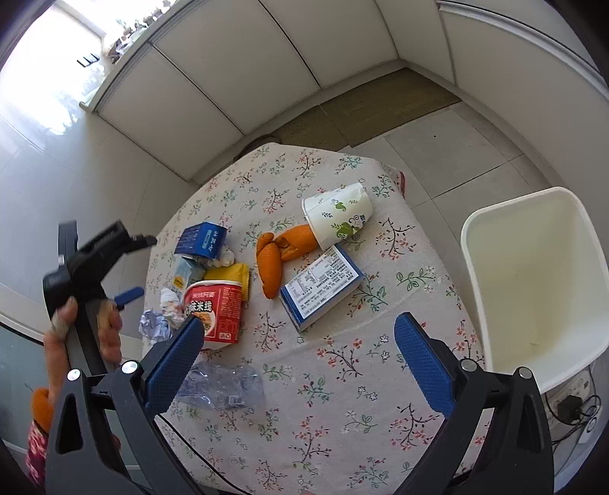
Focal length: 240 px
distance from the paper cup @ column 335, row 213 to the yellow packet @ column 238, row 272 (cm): 17
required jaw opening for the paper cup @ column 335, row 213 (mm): 80
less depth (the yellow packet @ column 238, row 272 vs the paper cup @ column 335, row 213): paper cup
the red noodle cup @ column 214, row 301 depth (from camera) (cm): 30
